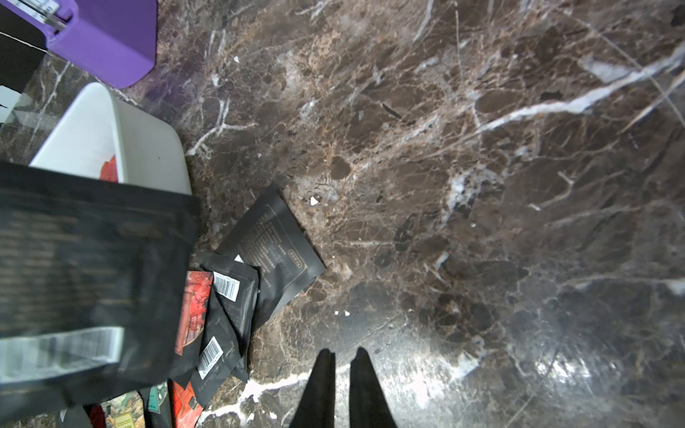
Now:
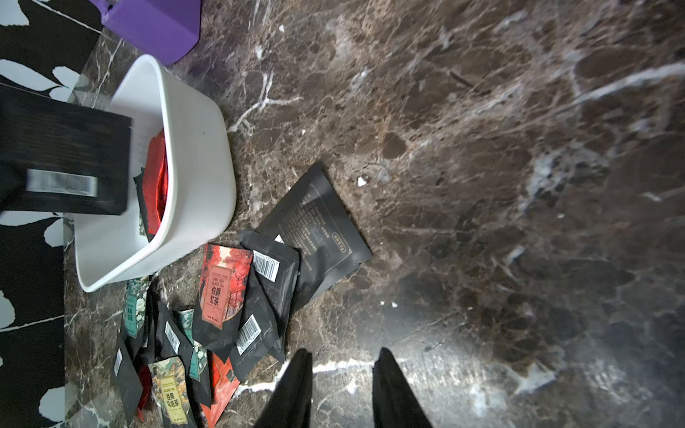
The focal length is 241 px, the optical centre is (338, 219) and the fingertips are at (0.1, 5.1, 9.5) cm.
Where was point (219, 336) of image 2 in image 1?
[179, 362]
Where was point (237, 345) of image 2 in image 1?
[198, 370]
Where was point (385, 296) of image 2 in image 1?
[339, 306]
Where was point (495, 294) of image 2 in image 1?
[428, 296]
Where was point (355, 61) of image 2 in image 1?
[304, 92]
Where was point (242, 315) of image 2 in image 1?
[203, 338]
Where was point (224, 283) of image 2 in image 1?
[184, 307]
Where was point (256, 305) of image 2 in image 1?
[217, 326]
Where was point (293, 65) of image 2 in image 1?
[248, 93]
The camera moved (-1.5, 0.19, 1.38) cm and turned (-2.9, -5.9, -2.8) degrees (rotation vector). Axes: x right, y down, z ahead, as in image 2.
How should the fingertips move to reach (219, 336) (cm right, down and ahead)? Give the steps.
Match in image 1: (179, 362)
Lens distortion: small
Without the rotation = (179, 362) rotated by (2.9, 5.9, 2.8) degrees = (210, 332)
Shift in x = 210 − 219 = -9 px, too small to triangulate
Estimated depth ≈ 21.6 cm
Right of the camera ≈ -10.7 cm
Down from the camera ≈ 9.8 cm
Offset = (right, down, depth) − fingertips = (-10.7, 9.8, 21.6) − (0.1, 5.1, 9.5) = (-10.8, 4.7, 12.1) cm
Between the fingers? no
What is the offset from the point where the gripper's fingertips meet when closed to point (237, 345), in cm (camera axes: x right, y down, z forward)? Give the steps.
Match in image 1: (198, 370)
Lens distortion: small
Without the rotation = (198, 370) rotated by (2.9, 5.9, 2.8) degrees = (227, 340)
Shift in x = 227 − 237 = -10 px
Pixels from centre = 227 − 338 = -111 px
Depth = (focal length × move right − pixels from centre × move ahead) / shift = (241 × (-1.5) − (-111) × 1.38) / (-10) = (-361.5 − (-153.18)) / (-10) = -208.32 / (-10) = 20.8 cm
Right of the camera ≈ -8.8 cm
Down from the camera ≈ 10.2 cm
Offset = (right, down, depth) − fingertips = (-8.8, 10.2, 20.8) − (0.1, 5.1, 9.5) = (-8.9, 5.1, 11.3) cm
Between the fingers? no
